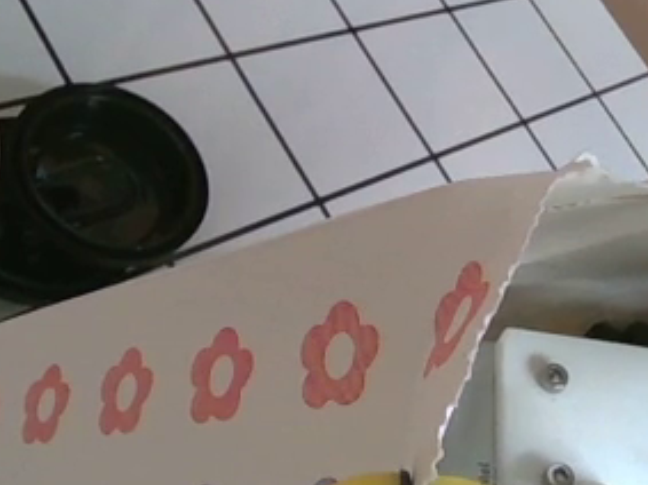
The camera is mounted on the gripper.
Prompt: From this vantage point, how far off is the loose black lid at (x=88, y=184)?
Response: About 16.3 in from the camera.

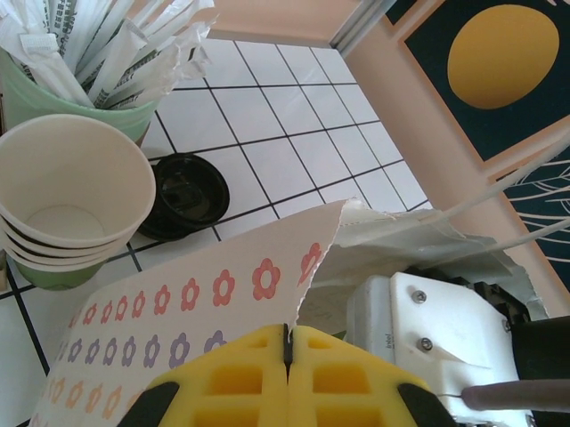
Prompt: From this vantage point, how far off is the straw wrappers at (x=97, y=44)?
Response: About 10.9 in from the camera.

